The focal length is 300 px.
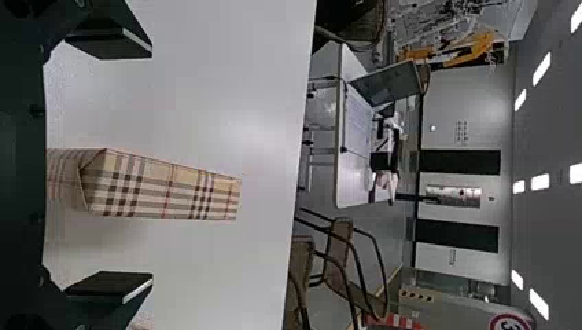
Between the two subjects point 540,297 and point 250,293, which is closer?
point 250,293

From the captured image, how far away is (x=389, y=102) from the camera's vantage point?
4.338 ft

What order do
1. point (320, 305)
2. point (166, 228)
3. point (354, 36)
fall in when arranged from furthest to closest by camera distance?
point (320, 305)
point (354, 36)
point (166, 228)

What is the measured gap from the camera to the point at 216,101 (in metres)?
0.34

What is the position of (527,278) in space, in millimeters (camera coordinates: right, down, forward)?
(5100, 2522, 6496)

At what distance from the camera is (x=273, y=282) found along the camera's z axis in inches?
18.73

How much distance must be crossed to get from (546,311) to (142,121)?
7.23 metres

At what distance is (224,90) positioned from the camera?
14.07 inches

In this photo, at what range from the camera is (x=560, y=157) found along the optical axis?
16.559ft

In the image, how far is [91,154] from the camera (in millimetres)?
136

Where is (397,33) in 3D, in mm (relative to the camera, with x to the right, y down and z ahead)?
(1749, -2235, 5103)

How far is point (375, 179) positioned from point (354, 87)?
1.741ft

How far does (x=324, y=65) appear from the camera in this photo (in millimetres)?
2635

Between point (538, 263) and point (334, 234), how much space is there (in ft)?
20.94

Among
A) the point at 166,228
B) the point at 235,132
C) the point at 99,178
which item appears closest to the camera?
the point at 99,178

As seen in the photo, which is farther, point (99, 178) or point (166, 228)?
point (166, 228)

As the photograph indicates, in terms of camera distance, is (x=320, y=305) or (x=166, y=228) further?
(x=320, y=305)

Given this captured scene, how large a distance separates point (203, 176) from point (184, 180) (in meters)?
0.02

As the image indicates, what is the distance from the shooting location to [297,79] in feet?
1.72

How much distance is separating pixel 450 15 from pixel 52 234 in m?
4.34

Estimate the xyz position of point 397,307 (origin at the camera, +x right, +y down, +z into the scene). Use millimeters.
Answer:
(2448, 3457, 7136)

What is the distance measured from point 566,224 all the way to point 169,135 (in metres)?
6.31

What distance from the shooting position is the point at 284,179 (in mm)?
495
